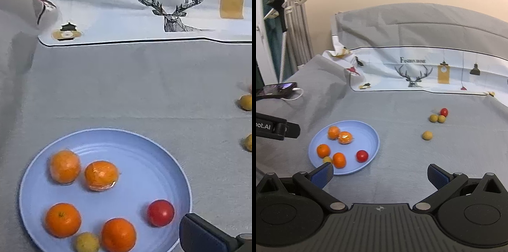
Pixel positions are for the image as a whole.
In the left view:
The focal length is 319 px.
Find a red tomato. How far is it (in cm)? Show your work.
Position in the image: (161, 213)
Edge pixels: (160, 199), (160, 227)
Size in pixels = 227 - 199 = 28 px
Physical size ≈ 3.1 cm
Distance = focal length · physical size / size in pixels = 319 · 3.1 / 28 = 35.3 cm
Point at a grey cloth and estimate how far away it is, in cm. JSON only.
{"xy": [130, 92], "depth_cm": 51.3}
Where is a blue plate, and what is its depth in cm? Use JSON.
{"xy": [167, 165], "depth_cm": 39.0}
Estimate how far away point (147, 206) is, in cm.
36.6
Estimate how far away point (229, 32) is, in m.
0.615
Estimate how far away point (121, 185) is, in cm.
38.6
